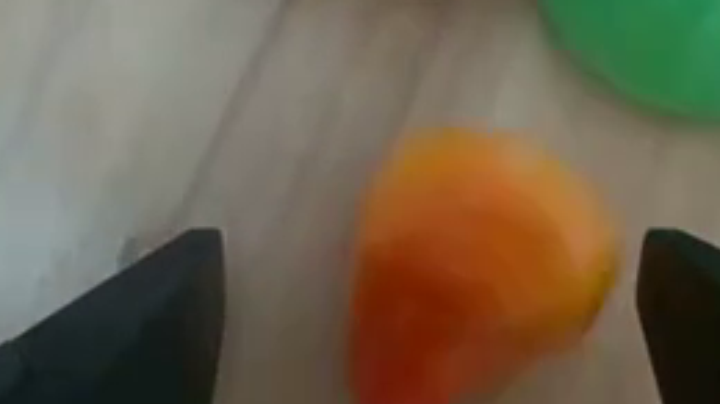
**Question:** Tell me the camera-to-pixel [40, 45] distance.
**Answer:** 11.7 cm

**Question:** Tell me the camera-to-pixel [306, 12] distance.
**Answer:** 12.3 cm

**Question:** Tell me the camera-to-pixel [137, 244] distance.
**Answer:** 11.4 cm

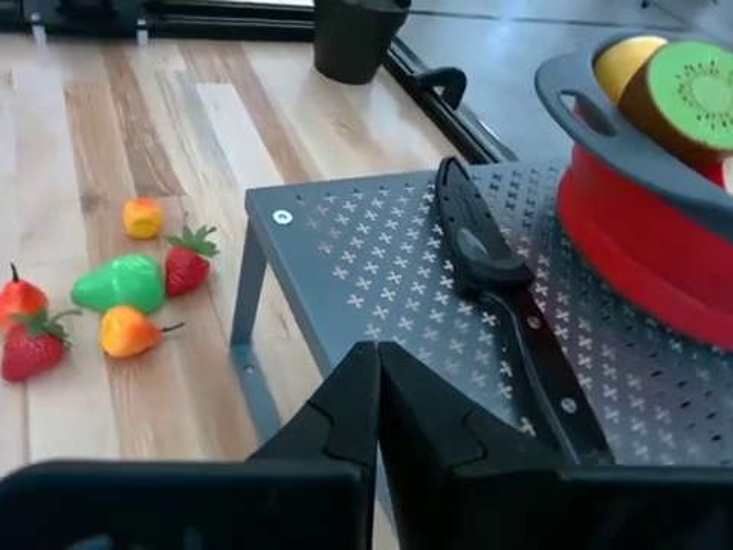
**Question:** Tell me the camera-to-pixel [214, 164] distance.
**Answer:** 45.8 cm

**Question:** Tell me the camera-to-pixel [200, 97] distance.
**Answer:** 52.6 cm

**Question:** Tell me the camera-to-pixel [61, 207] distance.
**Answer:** 37.3 cm

